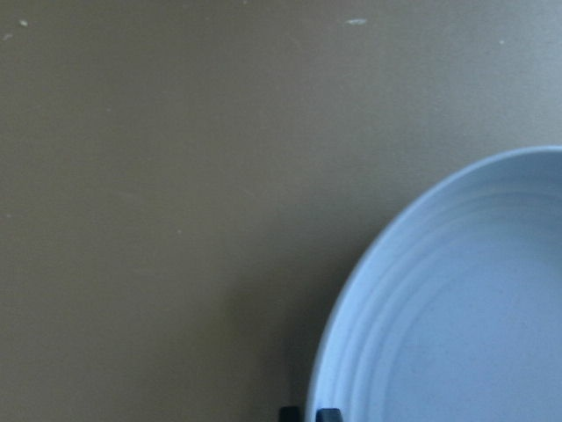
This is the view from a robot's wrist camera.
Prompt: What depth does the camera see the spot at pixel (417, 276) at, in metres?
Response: 0.175

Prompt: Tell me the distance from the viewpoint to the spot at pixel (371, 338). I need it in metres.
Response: 0.169

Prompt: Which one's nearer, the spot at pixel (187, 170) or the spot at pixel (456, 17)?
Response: spot at pixel (187, 170)

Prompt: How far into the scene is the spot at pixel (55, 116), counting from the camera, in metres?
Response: 0.149

